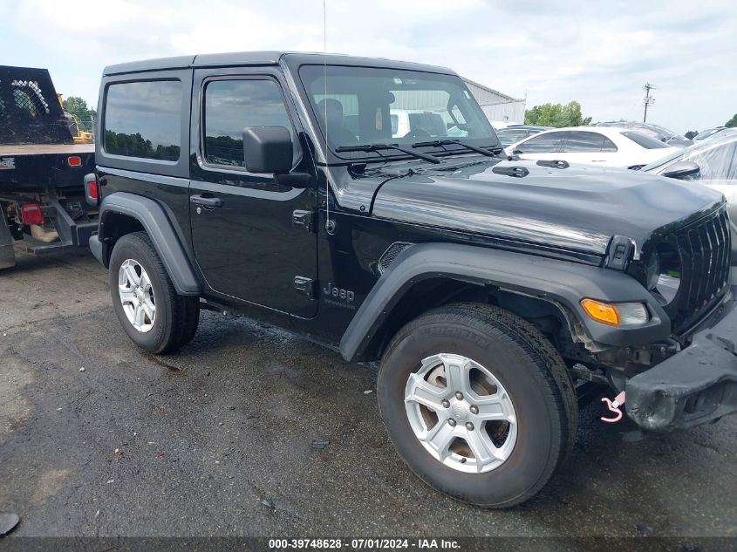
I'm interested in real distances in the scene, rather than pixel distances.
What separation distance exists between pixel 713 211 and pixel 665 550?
5.29ft

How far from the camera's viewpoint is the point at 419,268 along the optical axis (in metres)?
2.65

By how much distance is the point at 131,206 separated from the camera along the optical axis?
418 cm

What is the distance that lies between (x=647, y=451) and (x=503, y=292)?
1.33m

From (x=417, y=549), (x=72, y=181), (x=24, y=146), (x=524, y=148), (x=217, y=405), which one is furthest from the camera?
(x=524, y=148)

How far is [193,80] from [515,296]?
2.44 meters

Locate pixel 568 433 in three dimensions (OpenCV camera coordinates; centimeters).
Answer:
(82, 65, 244)

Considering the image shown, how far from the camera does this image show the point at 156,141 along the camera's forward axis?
407 centimetres

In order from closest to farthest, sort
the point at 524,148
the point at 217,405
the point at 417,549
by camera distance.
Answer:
the point at 417,549
the point at 217,405
the point at 524,148

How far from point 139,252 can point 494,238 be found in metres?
2.76

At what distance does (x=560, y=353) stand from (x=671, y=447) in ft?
3.62

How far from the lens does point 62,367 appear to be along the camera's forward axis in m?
4.34

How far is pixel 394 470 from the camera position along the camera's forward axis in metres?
3.09

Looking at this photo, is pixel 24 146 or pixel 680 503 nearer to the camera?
pixel 680 503

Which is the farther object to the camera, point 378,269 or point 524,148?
point 524,148

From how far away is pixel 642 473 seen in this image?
3031mm

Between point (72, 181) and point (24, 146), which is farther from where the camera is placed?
point (24, 146)

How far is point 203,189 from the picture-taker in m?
3.68

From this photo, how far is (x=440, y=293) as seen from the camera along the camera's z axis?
117 inches

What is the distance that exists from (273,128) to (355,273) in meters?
0.84

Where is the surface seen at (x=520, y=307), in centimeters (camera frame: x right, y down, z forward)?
(71, 15, 279)

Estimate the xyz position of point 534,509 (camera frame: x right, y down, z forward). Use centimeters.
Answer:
(77, 108, 275)

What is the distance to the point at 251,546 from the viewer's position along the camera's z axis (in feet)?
8.36
